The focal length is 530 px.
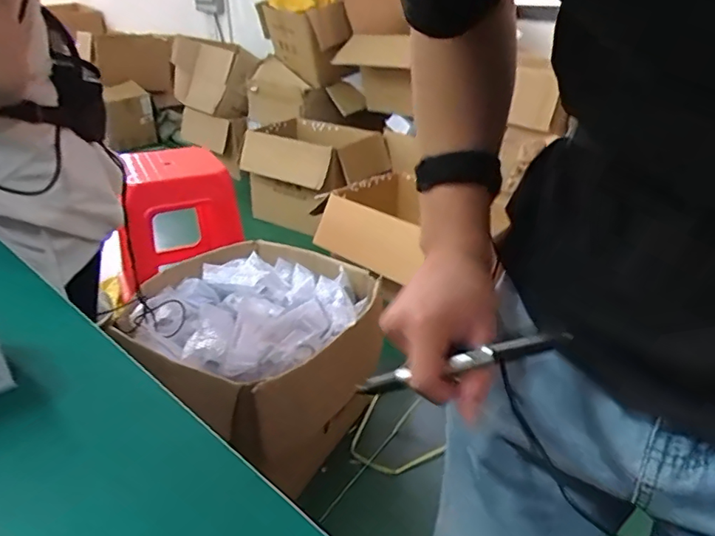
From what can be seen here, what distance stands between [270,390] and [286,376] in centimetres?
3.7

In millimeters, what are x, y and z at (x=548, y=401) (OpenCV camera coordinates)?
(141, 98, 393)

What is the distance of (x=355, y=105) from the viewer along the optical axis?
2.49 m

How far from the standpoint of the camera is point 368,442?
1322 millimetres

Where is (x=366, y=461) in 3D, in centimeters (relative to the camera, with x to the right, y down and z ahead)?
(2.2, 46.4, 127.6)

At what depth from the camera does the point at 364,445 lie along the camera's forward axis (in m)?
1.32

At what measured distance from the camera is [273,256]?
134.4 centimetres

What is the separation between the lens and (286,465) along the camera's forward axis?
1.03 m

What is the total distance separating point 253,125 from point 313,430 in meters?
1.99

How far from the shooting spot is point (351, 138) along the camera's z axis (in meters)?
2.53

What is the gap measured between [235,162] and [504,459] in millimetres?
2305

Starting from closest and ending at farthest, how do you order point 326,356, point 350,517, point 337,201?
point 326,356 < point 350,517 < point 337,201

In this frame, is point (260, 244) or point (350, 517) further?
point (260, 244)

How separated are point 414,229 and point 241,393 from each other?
1.26 meters

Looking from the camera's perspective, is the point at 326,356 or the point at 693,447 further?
the point at 326,356

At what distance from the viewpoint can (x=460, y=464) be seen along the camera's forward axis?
1.611 feet

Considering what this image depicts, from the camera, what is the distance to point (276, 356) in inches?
39.29

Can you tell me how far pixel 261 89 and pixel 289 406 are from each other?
1945mm

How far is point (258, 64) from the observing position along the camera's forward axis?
2.63 m

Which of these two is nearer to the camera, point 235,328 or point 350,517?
point 235,328

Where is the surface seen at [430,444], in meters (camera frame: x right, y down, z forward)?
(0.177, 0.429, 1.293)

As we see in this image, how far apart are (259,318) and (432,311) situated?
30.68 inches

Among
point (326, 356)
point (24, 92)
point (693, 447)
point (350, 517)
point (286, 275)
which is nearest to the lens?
point (693, 447)
